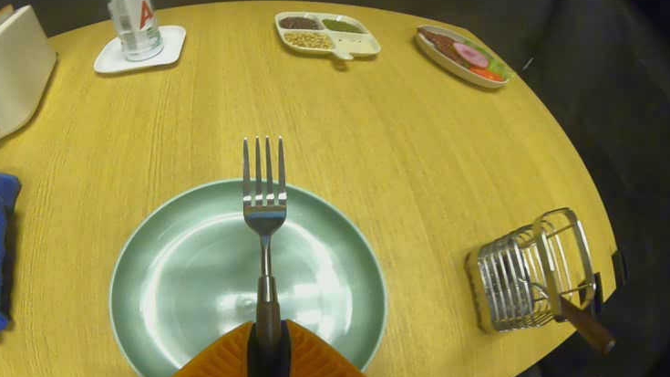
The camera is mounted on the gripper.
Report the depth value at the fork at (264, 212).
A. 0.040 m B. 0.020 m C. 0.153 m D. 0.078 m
C.
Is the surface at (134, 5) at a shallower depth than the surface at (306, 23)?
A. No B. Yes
B.
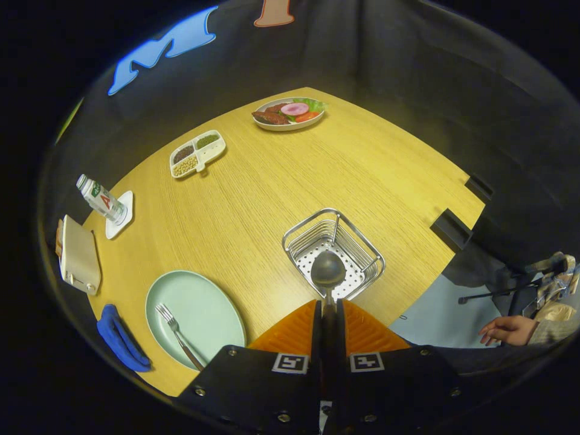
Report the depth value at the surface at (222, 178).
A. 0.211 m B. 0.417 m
B.
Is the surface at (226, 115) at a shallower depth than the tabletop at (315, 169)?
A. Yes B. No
B.
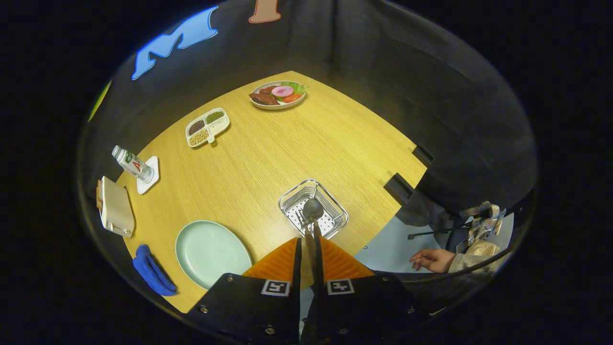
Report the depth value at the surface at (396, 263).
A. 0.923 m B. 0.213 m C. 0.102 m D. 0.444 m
A.
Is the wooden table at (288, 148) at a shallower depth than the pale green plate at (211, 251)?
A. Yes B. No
B.
